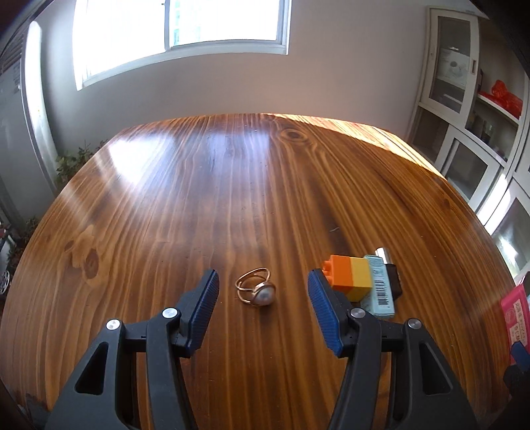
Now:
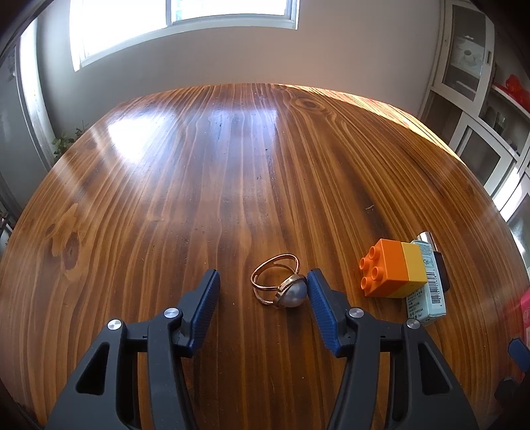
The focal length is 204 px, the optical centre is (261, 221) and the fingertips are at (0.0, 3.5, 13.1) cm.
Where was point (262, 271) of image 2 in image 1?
[243, 281]
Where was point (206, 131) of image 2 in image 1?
[202, 165]
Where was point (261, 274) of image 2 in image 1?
[242, 282]
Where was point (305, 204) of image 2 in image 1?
[279, 229]
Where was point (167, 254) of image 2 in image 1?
[172, 269]
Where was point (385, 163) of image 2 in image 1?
[356, 188]
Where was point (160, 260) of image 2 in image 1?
[167, 273]
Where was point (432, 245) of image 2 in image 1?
[387, 258]
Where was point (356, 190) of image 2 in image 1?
[323, 216]
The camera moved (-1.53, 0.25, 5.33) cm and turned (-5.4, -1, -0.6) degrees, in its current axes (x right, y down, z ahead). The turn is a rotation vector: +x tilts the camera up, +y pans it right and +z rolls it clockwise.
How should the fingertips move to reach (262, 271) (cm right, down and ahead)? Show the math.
Same point in image 1: (243, 281)
Lens distortion: small
Without the rotation = (243, 281) rotated by (5.4, 1, 0.6) degrees = (246, 260)
Shift in x = 246 - 262 = -16 px
Pixels from centre = 246 - 261 = -15 px
Depth = (focal length * move right - pixels from centre * move ahead) / shift = (204 * (-1.53) - (-15) * 5.33) / (-16) = (-312.12 - (-79.95)) / (-16) = -232.17 / (-16) = 14.5 cm
Right of the camera = (x - centre x) * depth / focal length = (262 - 261) * 14.5 / 204 = 0.1 cm
Down from the camera = (y - centre y) * depth / focal length = (271 - 221) * 14.5 / 204 = 3.6 cm
Offset = (right, down, depth) - fingertips = (0.1, 3.6, 14.5) - (0.0, 3.5, 13.1) = (0.1, 0.1, 1.4) cm
Is that point where the fingertips would close? maybe
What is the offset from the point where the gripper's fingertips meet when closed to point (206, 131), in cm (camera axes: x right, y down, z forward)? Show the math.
Same point in image 1: (202, 165)
Lens distortion: too large to triangulate
Depth ~ 27.2 cm
Right of the camera ~ -8.0 cm
Down from the camera ~ -13.3 cm
Offset = (right, down, depth) - fingertips = (-8.0, -13.3, 27.2) - (0.0, 3.5, 13.1) = (-8.0, -16.8, 14.1) cm
Is that point where the fingertips would close? no
